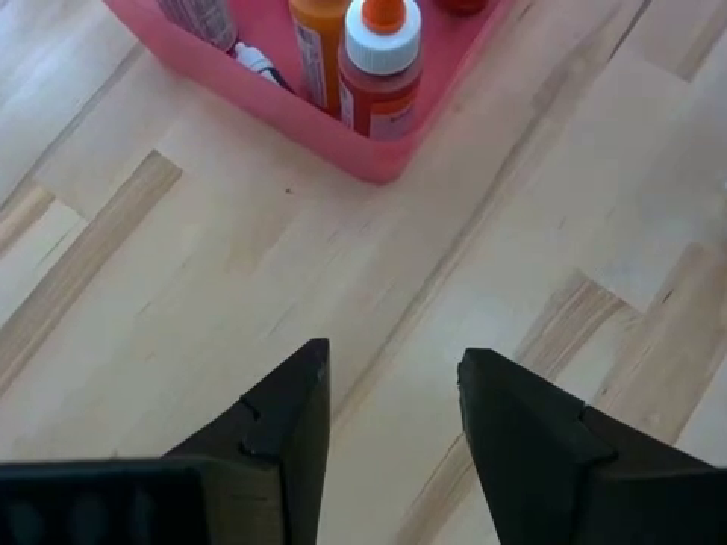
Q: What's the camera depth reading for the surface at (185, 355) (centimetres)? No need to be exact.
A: 24 centimetres
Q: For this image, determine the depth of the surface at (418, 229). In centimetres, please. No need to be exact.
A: 26 centimetres
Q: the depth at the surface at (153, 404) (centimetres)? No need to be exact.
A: 24 centimetres
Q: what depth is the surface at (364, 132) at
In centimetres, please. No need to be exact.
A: 22 centimetres
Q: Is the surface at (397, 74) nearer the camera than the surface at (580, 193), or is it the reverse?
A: The surface at (397, 74)
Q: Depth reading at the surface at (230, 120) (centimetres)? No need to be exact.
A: 27 centimetres
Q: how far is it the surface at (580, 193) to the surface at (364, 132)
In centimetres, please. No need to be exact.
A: 13 centimetres
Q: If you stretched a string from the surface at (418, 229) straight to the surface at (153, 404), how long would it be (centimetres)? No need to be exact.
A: 16 centimetres
